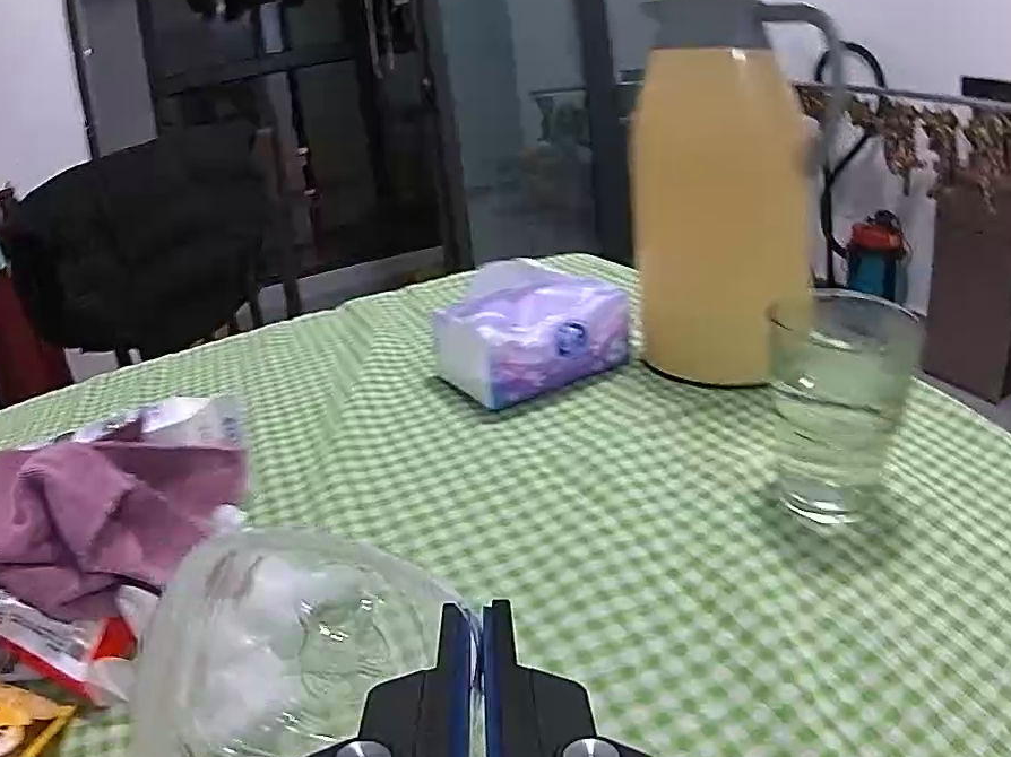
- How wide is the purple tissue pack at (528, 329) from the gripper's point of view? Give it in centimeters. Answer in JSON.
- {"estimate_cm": 10.2}
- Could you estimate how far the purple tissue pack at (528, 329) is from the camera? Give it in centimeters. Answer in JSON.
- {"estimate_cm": 48.5}
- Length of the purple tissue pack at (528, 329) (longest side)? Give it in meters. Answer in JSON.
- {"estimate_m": 0.152}
